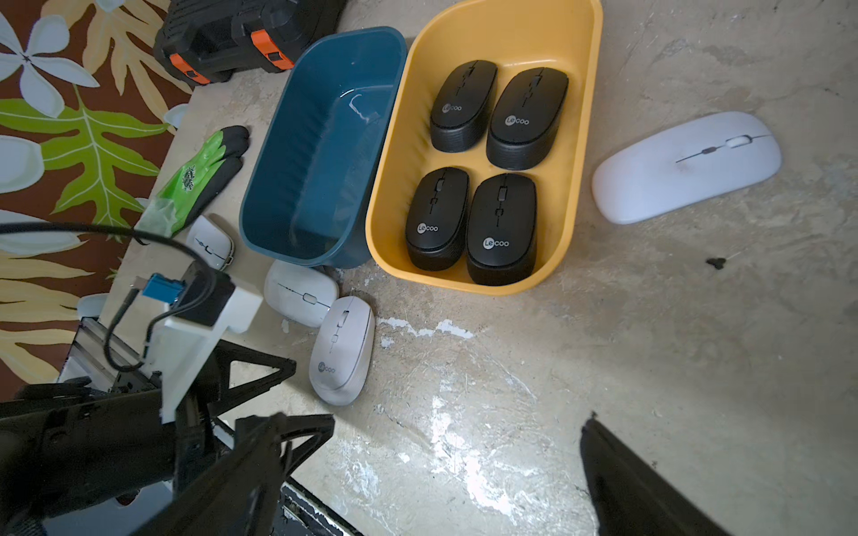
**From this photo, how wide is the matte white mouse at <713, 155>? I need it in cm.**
5.6

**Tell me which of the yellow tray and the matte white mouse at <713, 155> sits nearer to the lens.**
matte white mouse

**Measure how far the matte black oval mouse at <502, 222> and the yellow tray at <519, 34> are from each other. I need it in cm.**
17.5

